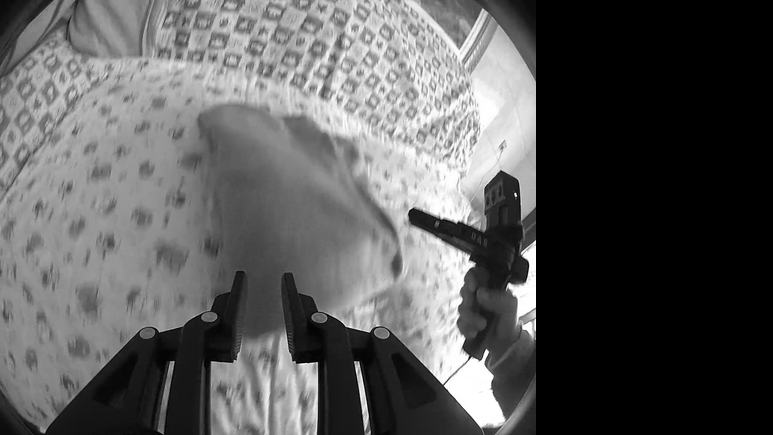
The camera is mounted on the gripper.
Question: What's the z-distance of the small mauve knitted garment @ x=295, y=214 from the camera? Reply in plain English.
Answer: 19.6 cm from the camera.

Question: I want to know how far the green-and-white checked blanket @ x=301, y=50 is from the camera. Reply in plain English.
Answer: Roughly 32.4 cm.

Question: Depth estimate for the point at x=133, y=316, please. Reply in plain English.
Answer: I'd say 15.7 cm.

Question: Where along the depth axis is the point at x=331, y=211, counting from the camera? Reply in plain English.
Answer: 21.8 cm from the camera.

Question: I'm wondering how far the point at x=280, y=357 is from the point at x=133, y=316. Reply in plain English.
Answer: It comes to 15.3 cm.

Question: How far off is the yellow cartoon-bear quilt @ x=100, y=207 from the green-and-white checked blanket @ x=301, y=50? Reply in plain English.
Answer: Approximately 47.5 cm.

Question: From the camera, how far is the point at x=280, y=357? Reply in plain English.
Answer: Depth: 18.2 cm.

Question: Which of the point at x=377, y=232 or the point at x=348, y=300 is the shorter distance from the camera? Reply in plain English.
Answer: The closer one is the point at x=348, y=300.

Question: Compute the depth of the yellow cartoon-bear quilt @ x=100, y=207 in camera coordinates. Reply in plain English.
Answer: I'd say 19.4 cm.

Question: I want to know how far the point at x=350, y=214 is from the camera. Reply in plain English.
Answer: The camera is 22.8 cm from the point at x=350, y=214.

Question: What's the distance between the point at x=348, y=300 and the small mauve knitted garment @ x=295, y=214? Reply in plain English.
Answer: Just about 11.1 cm.

